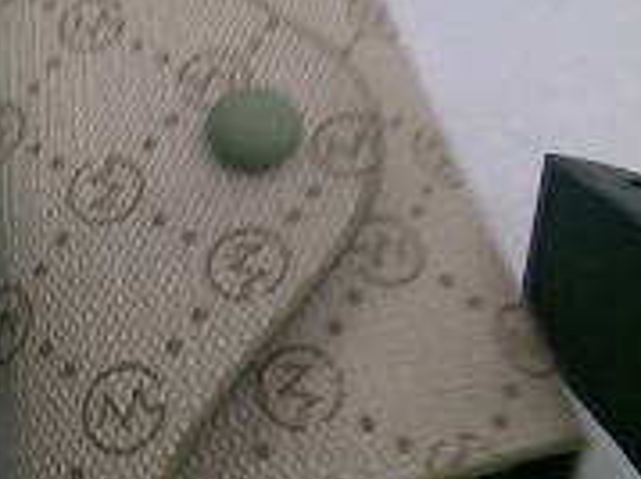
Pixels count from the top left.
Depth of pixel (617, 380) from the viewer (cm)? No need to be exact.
9 centimetres.
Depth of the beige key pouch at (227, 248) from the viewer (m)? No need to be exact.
0.08 metres.
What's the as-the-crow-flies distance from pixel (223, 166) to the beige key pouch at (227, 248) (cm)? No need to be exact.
1 centimetre.
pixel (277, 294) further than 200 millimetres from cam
Nope.
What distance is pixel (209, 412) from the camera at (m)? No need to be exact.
0.07 metres.
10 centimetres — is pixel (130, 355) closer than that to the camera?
Yep.
